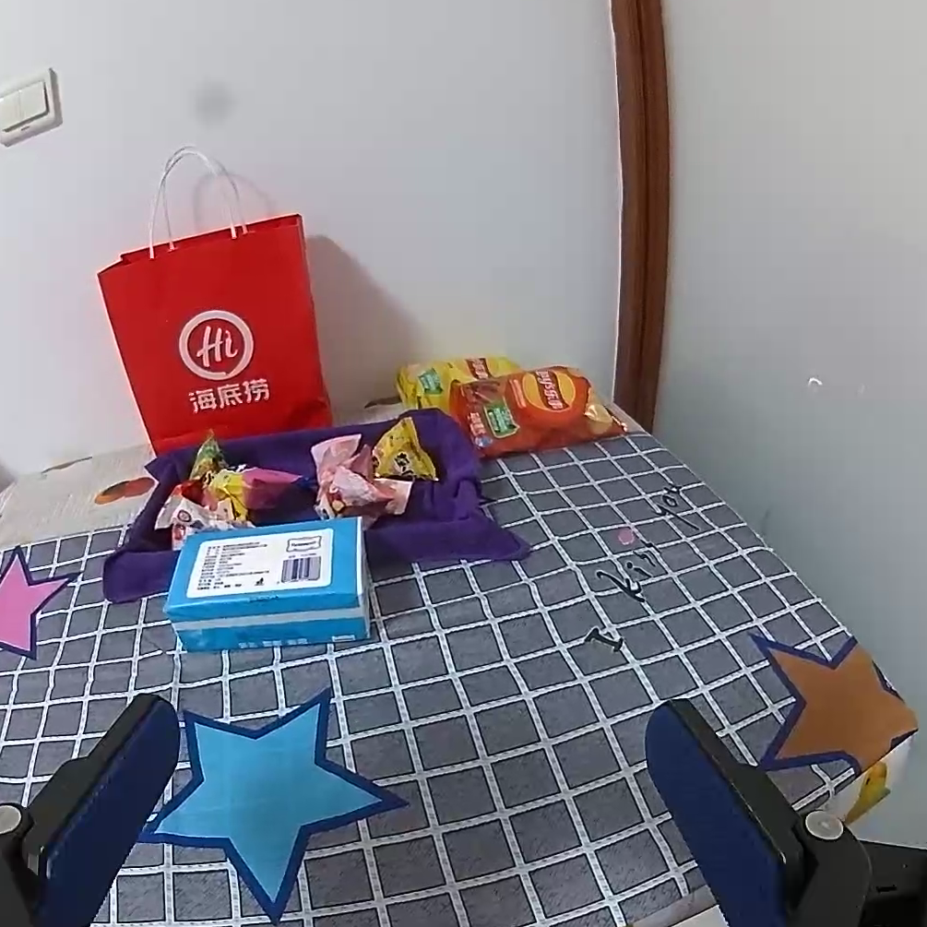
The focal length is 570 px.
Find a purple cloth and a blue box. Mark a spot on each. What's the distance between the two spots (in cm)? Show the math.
Purple cloth: at (445, 522), depth ≈ 48.9 cm
Blue box: at (276, 584), depth ≈ 41.4 cm
Difference across the image ≈ 13.8 cm
Depth difference = 48.9 - 41.4 = 7.5 cm
Total distance = sqrt(difference across the image^2 + depth difference^2) = sqrt(13.8^2 + 7.5^2) = 15.7 cm
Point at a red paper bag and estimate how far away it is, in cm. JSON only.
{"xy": [209, 314], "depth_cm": 55.2}
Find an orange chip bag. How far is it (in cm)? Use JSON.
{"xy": [528, 410], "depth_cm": 62.6}
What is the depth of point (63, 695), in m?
0.402
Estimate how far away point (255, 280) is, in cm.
54.2
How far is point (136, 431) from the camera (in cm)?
73.3
